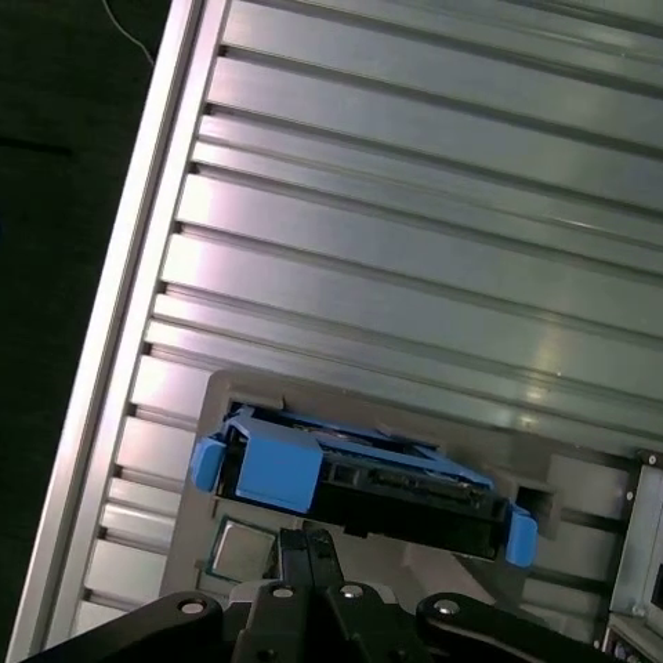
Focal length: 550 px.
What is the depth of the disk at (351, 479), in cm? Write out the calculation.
True size ≈ 11.5 cm
Opposite edges: (200, 441), (536, 526)
Size in the image = √((536 − 200)² + (526 − 441)²) = 347 px
Distance from the camera = focal length × true size / size in the image = 550 × 11.5 / 347 = 18.2 cm
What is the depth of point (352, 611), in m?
0.106
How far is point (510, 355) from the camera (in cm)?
34.1
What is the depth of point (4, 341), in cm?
116.6
